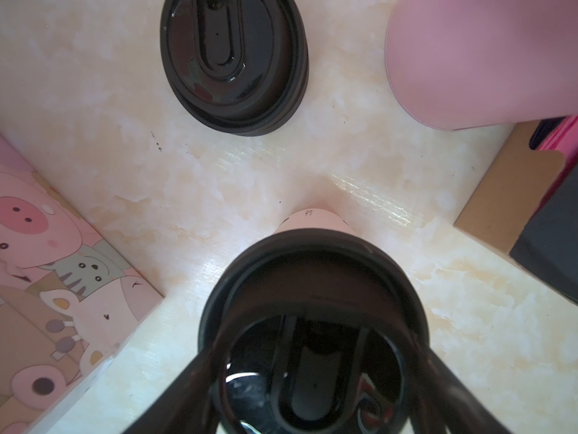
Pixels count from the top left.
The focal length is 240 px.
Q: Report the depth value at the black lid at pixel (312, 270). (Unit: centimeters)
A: around 8.1 centimeters
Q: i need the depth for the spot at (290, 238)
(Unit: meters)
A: around 0.087 meters
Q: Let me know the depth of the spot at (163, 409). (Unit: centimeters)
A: around 6.9 centimeters
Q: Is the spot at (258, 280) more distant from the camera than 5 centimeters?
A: yes
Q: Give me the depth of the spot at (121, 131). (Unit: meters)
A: around 0.195 meters
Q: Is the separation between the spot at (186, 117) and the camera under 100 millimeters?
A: no
